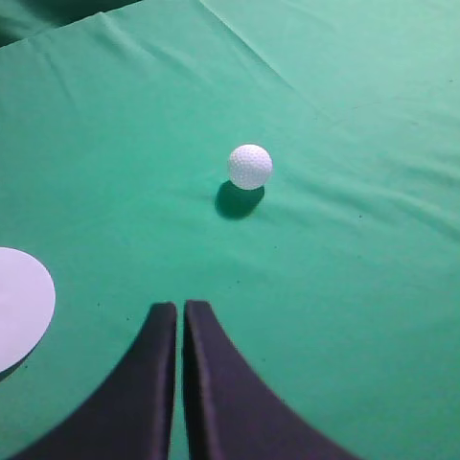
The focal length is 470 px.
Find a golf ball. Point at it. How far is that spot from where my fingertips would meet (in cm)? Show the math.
Where the fingertips would meet: at (182, 338), depth: about 12.0 cm
Golf ball: at (251, 167), depth: about 40.2 cm
Ahead = object depth - fingertip depth = 40.2 - 12.0 = 28.2 cm
Right of the fingertips: about 6.4 cm
Down from the fingertips: about -7.2 cm
Distance = sqrt(ahead^2 + right^2 + down^2) = sqrt(28.2^2 + 6.4^2 + (-7.2)^2) = 29.8 cm
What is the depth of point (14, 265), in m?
0.401
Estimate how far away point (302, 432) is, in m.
0.067
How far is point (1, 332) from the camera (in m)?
0.363
